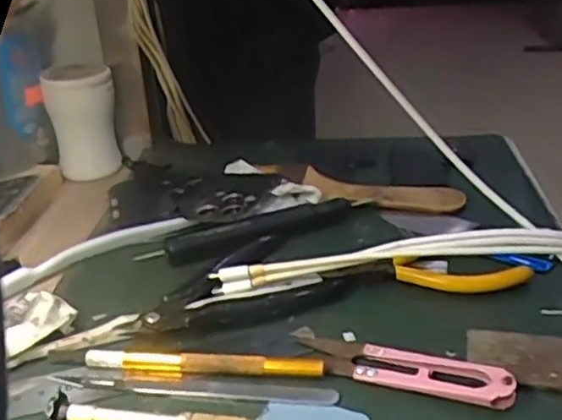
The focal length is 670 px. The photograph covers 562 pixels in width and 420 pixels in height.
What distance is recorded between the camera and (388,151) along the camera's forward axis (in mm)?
565

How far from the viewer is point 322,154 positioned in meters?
0.541

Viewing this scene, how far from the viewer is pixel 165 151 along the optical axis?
55.6cm

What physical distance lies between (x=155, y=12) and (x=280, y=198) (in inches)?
6.58

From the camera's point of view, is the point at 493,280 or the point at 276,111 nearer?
the point at 493,280

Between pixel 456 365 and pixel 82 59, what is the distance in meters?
0.381

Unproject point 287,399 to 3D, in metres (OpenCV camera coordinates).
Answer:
(0.003, 0.084, 0.295)

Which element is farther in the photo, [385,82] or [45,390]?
[385,82]

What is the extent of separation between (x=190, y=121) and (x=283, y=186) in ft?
0.488

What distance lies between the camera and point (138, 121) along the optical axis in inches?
21.96

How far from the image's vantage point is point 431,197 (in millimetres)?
447

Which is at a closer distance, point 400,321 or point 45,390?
point 45,390

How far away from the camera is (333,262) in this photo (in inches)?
13.70

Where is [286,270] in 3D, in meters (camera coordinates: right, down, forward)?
(0.003, 0.032, 0.354)

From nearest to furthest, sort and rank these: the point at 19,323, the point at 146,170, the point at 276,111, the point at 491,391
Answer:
the point at 491,391, the point at 19,323, the point at 146,170, the point at 276,111

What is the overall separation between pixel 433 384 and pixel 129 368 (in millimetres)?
142

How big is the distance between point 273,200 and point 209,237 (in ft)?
0.223

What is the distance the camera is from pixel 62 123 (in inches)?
20.47

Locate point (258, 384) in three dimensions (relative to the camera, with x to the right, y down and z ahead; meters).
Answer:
(-0.010, 0.080, 0.302)

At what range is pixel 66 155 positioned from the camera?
529 millimetres

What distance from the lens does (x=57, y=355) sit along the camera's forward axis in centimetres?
32.6

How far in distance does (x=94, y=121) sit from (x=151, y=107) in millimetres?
56

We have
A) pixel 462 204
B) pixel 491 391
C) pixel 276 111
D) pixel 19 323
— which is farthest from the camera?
pixel 276 111
